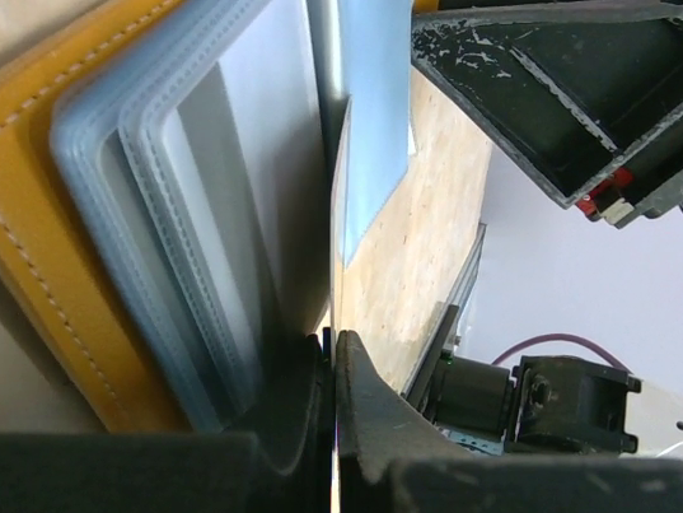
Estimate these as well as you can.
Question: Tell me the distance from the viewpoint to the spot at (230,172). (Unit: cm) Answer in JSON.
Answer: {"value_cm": 9.0}

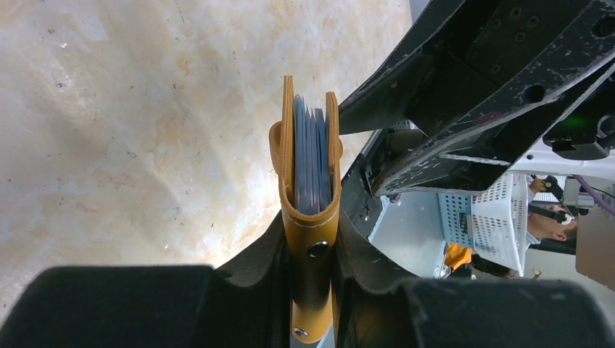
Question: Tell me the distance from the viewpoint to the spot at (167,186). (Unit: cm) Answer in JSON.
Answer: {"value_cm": 21.0}

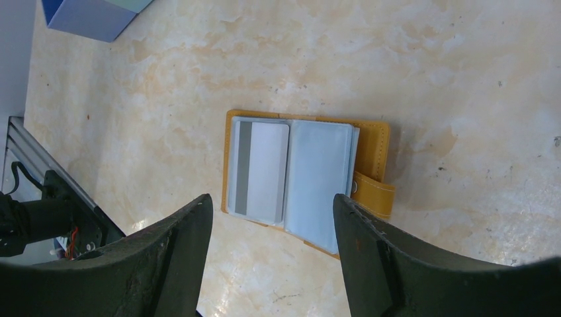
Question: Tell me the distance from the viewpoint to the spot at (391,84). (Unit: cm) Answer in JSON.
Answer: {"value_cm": 20.5}

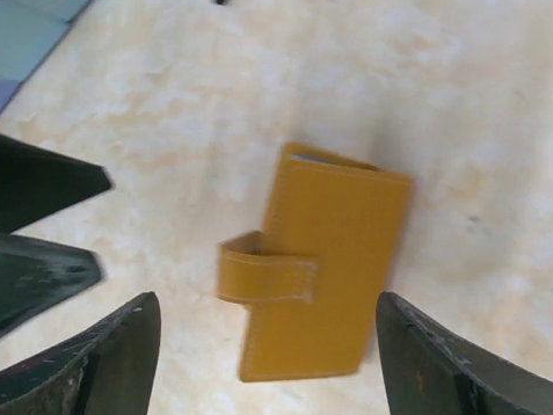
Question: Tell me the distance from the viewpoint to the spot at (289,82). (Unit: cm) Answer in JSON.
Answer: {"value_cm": 29.4}

